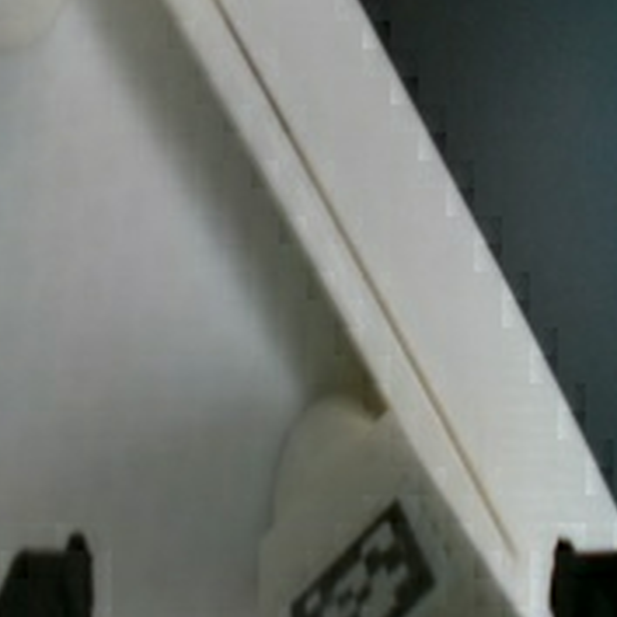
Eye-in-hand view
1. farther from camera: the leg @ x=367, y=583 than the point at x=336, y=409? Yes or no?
No.
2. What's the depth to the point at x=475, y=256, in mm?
Approx. 117 millimeters.
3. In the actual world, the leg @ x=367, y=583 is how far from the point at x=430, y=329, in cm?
Approx. 4.6 centimeters.
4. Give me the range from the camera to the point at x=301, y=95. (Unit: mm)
Approx. 110 millimeters.
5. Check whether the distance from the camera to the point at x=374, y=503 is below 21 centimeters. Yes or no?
Yes.
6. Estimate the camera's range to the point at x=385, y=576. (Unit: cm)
Approx. 7.6 centimeters.
